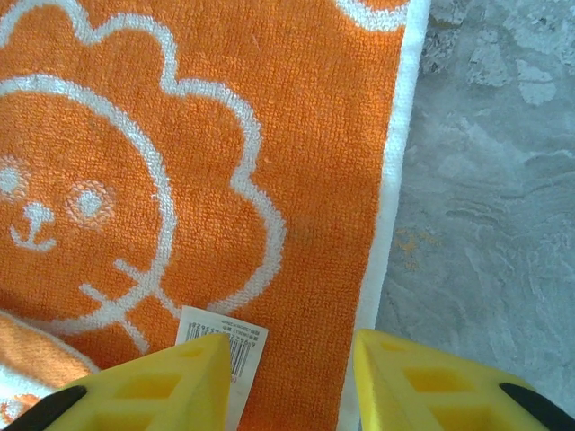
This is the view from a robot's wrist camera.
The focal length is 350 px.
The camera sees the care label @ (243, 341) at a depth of 0.122 metres.
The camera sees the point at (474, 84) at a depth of 0.122 metres.
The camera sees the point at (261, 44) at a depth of 0.123 metres.
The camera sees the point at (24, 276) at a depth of 0.131 metres.
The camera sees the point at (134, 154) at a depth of 0.127 metres.
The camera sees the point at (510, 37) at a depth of 0.121 metres.
